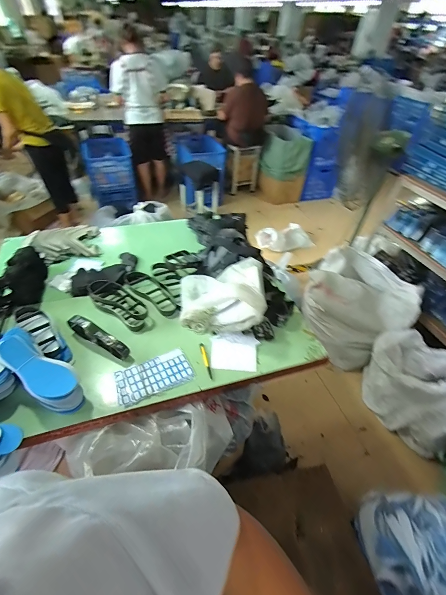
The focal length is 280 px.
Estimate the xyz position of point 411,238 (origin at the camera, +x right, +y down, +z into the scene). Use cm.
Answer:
(105.6, -33.3, 156.9)

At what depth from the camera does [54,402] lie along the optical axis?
2.417 ft

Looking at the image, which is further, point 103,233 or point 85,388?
point 103,233

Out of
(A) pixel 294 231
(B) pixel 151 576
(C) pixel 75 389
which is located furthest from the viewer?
(A) pixel 294 231

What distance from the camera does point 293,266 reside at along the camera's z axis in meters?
2.548

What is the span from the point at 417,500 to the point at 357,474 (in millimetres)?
337

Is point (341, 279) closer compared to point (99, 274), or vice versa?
point (99, 274)

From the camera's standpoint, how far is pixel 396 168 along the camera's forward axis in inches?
65.62

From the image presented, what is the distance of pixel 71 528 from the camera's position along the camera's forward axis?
14.1 cm

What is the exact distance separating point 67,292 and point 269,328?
31.68 inches

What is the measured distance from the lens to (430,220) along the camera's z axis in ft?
5.081

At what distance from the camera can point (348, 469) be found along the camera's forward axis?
1.403 meters

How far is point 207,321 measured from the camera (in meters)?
1.053

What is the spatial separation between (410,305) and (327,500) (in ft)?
3.520

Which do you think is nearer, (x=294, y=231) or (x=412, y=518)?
(x=412, y=518)

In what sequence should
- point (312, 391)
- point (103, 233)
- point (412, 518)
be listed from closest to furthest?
point (412, 518)
point (103, 233)
point (312, 391)

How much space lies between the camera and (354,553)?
1118 mm

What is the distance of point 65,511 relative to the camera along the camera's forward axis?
0.150m

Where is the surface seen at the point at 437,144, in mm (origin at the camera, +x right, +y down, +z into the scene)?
(1072, -764, 1399)

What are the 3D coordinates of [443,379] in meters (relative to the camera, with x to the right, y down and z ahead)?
(1.003, 0.373, 1.272)

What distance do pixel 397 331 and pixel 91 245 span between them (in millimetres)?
1655

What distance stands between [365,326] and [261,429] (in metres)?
0.833

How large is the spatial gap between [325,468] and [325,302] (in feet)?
2.850
